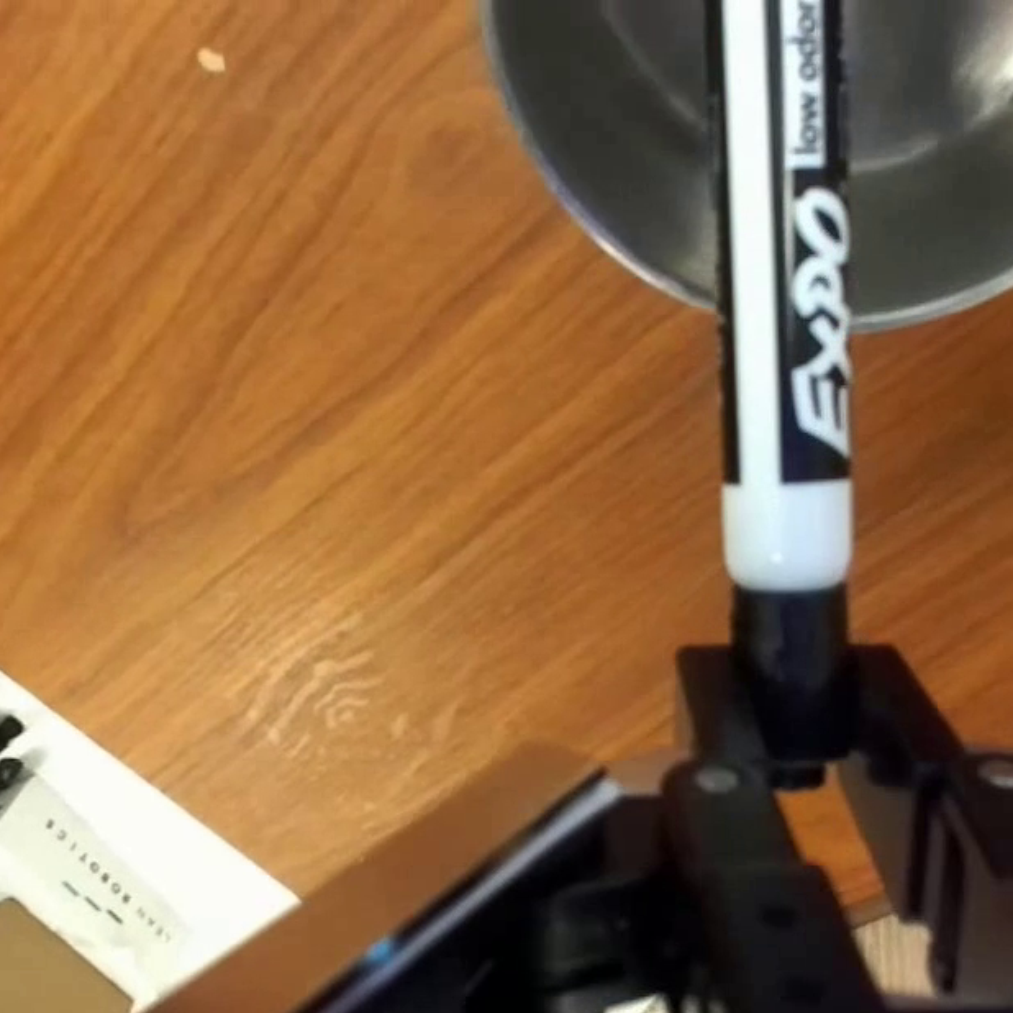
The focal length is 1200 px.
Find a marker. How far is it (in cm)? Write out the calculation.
Position in the image: (789, 608)
Opposite edges: (723, 381), (849, 377)
Apparent size = √((849 − 723)² + (381 − 377)²) = 126 px
Actual size ≈ 1.5 cm
Distance = focal length × actual size / apparent size = 1200 × 1.5 / 126 = 14.3 cm
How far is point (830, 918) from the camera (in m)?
0.096
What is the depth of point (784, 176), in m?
0.140
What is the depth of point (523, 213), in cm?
24.5
